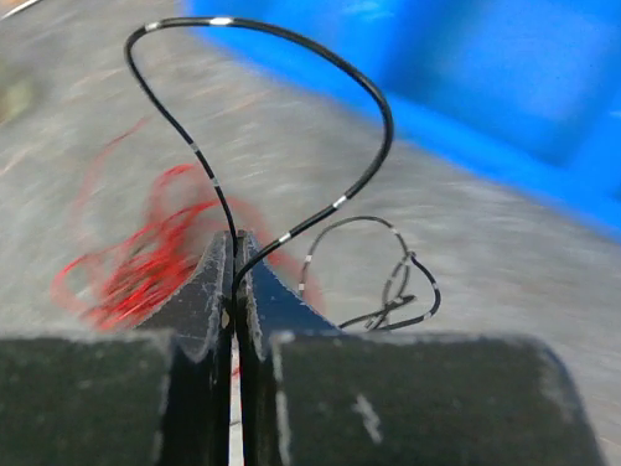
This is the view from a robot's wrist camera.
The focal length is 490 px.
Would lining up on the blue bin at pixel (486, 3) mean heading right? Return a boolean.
true

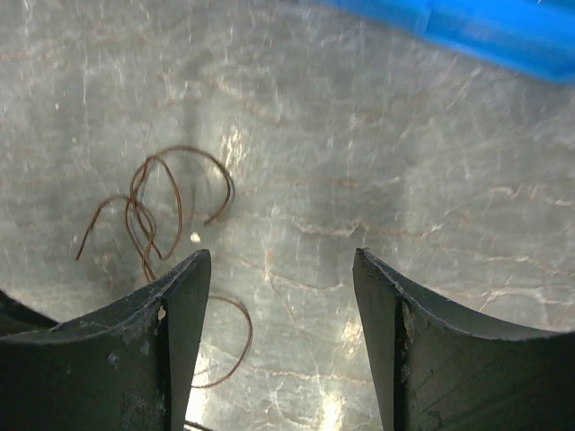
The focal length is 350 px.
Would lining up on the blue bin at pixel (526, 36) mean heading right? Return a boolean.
true

